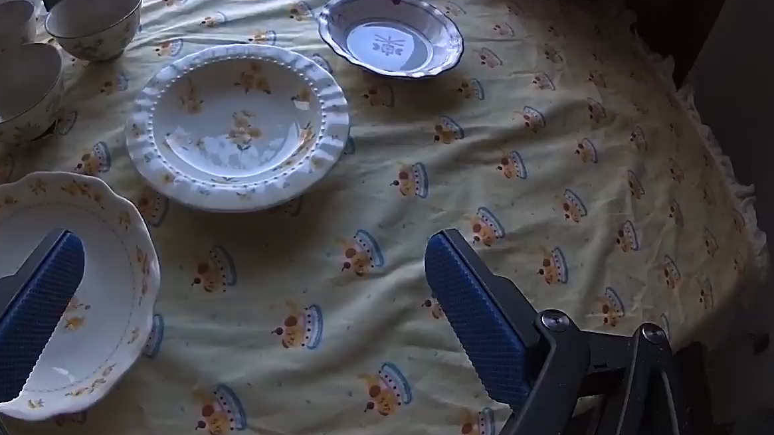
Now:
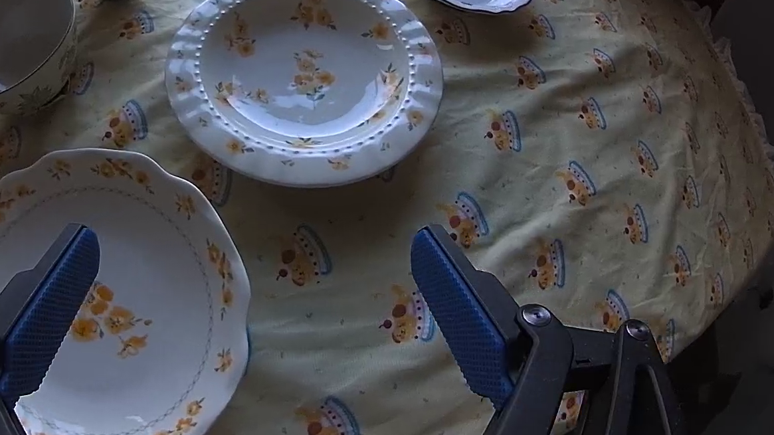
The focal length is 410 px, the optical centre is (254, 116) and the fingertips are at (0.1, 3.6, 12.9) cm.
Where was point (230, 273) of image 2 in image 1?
[148, 270]
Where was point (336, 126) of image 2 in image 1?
[253, 169]
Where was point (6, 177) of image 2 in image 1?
out of view
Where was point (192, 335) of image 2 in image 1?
[117, 317]
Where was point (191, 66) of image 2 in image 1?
[146, 118]
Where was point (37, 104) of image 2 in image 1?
[29, 138]
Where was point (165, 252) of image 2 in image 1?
[108, 255]
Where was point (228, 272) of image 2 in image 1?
[147, 269]
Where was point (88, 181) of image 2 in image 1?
[58, 197]
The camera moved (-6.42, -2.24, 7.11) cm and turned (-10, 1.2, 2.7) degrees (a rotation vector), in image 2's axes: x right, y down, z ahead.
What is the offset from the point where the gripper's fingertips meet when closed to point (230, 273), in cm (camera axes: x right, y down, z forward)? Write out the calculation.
In image 1: (148, 270)
Lens distortion: too large to triangulate
Estimated depth ≈ 21.4 cm
Right of the camera ≈ -1.3 cm
Down from the camera ≈ 8.7 cm
Offset = (right, down, depth) − fingertips = (-1.3, 8.7, 21.4) − (0.1, 3.6, 12.9) = (-1.4, 5.1, 8.5) cm
Between the fingers? no
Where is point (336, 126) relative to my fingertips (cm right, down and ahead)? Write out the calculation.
In image 1: (253, 169)
Lens distortion: small
Without the rotation = (253, 169) rotated by (10, -1.2, -2.7) degrees = (245, 97)
Shift in x = 245 − 336 = -91 px
Pixels from centre = 245 − 254 = -9 px
Depth = (focal length × move right − pixels from centre × move ahead) ÷ shift = (410 × (-6.42) − (-9) × 7.11) ÷ (-91) = (-2632.2 − (-63.99)) ÷ (-91) = -2568.21 ÷ (-91) = 28.2 cm
Right of the camera = (x − centre x) × depth ÷ focal length = (336 − 254) × 28.2 ÷ 410 = 5.6 cm
Down from the camera = (y − centre y) × depth ÷ focal length = (126 − 116) × 28.2 ÷ 410 = 0.7 cm
Offset = (right, down, depth) − fingertips = (5.6, 0.7, 28.2) − (0.1, 3.6, 12.9) = (5.5, -2.9, 15.3) cm
Between the fingers? no
